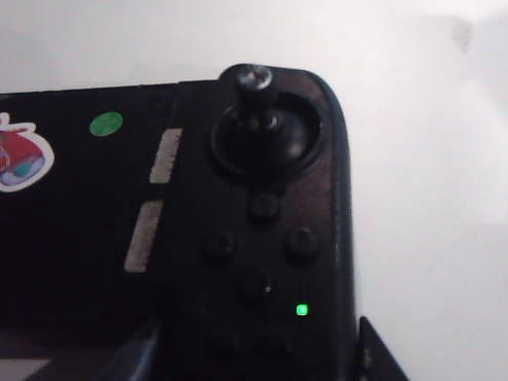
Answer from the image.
Which way, and how far, should the hand shift sideways to be centered on the cartoon sticker at column 8, row 157 in centimetres? Reply in plain English.
Best guess: 8.0 centimetres to the left.

Vertical misalignment, gripper frame, to the cartoon sticker at column 8, row 157: how much and which way in centimetres? Reply in plain English.
The cartoon sticker at column 8, row 157 is 0.4 centimetres up.

10 centimetres forward along the gripper axis — would that still leave it short of the cartoon sticker at column 8, row 157? Yes or no?
no

